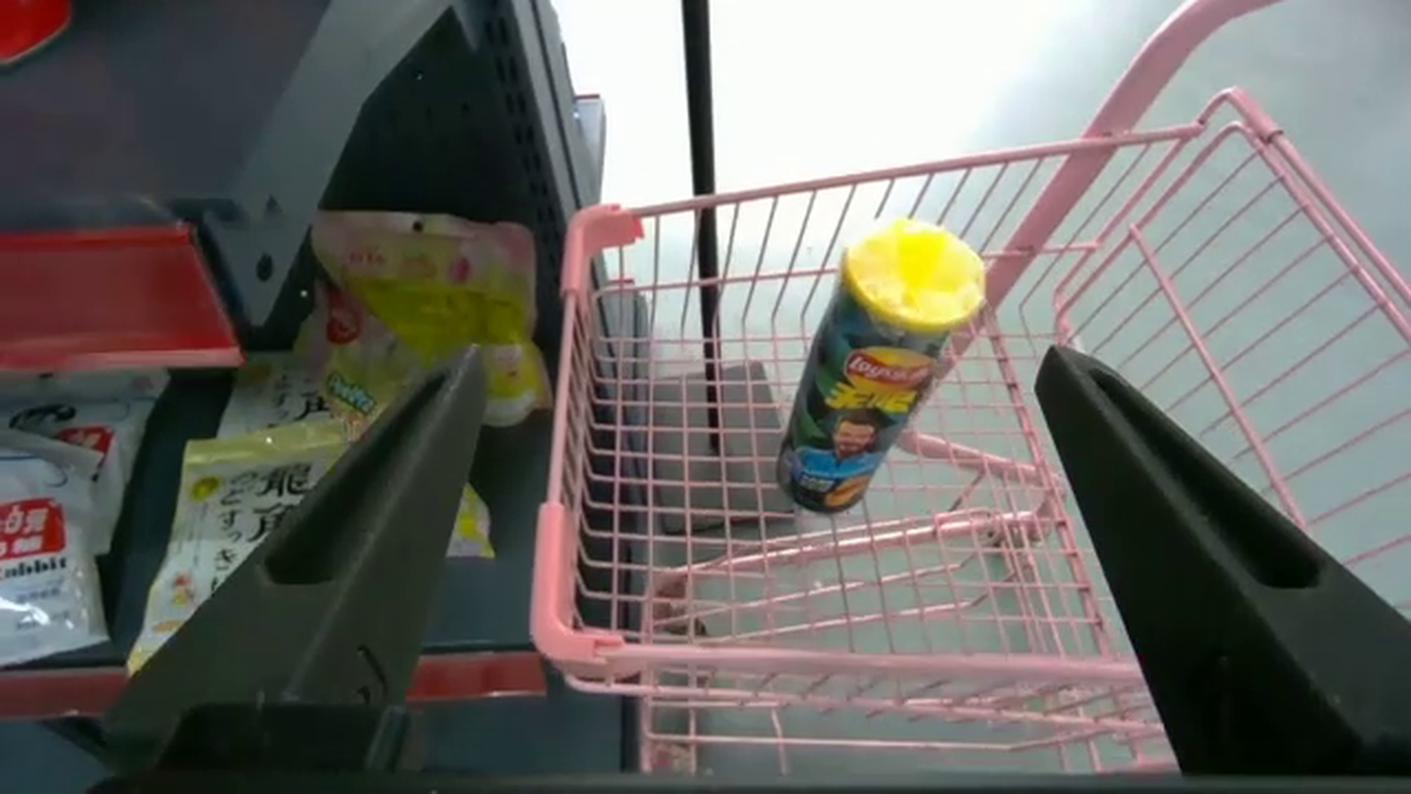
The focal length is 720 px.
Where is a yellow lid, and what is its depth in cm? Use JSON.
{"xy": [913, 272], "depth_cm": 32.0}
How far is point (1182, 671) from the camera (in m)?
0.085
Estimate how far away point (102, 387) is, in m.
0.614
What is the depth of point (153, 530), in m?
0.549
